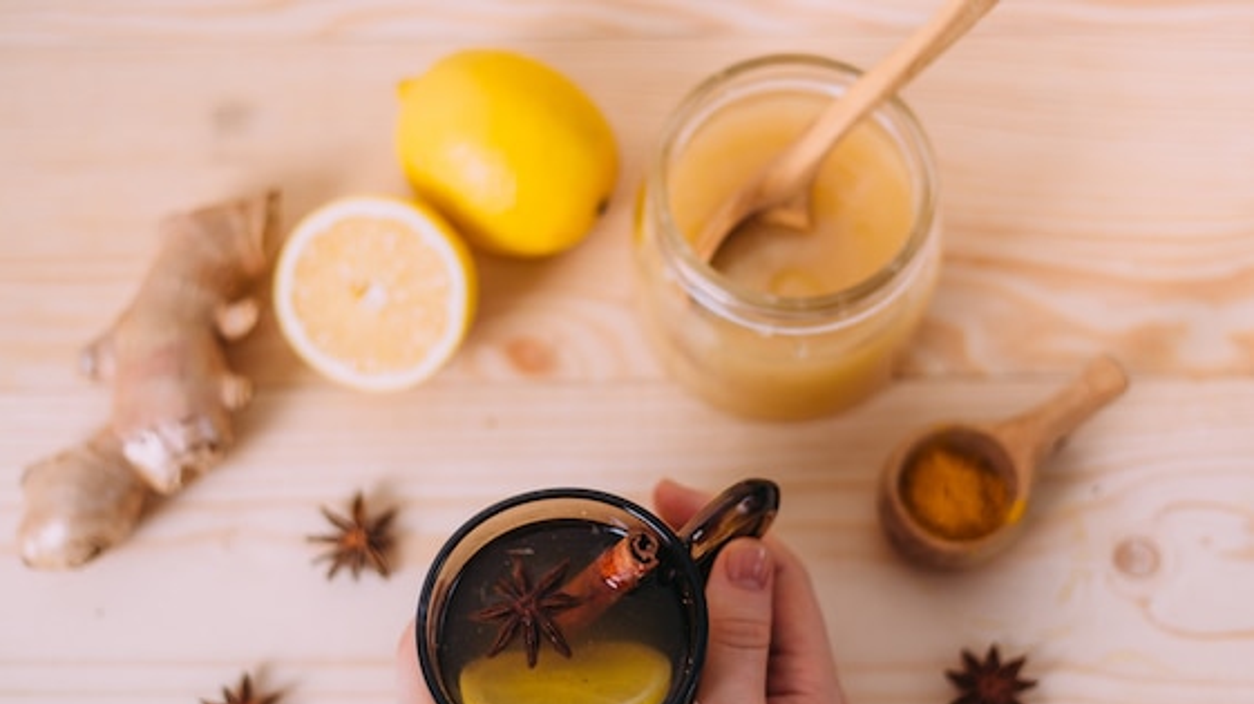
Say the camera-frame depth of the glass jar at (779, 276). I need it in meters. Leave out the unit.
0.63

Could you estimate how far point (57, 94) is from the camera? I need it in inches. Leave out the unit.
27

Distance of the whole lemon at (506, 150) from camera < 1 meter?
yes

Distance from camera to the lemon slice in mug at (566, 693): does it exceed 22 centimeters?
yes

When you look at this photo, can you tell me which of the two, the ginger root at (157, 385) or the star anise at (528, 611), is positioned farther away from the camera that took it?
ginger root

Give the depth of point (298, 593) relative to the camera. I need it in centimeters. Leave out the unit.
66

